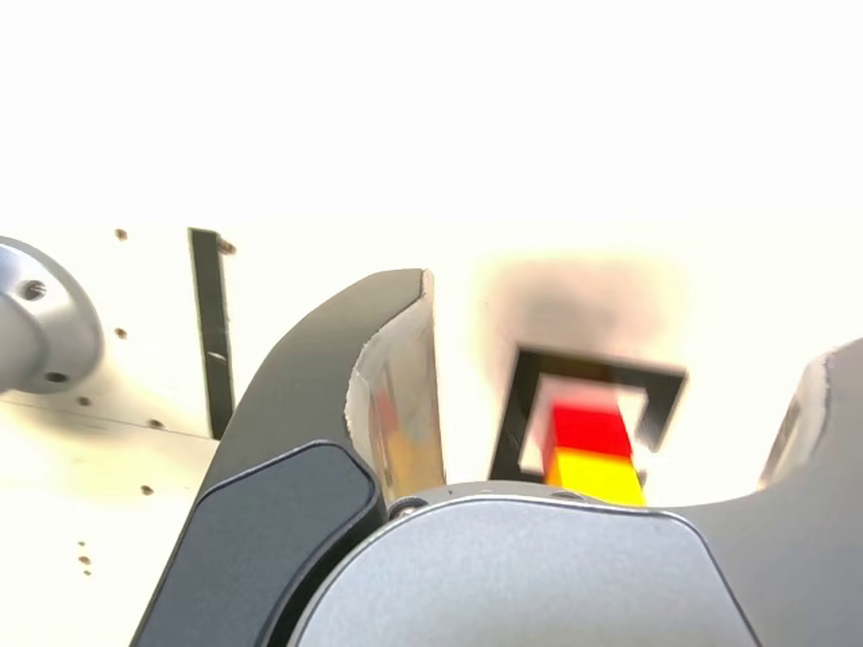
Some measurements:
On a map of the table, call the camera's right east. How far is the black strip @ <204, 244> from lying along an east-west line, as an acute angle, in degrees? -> Roughly 84 degrees
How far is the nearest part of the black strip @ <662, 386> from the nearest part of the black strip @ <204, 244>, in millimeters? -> Roughly 172 mm
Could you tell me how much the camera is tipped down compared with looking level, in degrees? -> Roughly 63 degrees
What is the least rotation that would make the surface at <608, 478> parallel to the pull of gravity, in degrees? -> Roughly 18 degrees
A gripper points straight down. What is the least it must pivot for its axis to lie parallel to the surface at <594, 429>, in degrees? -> Roughly 2 degrees
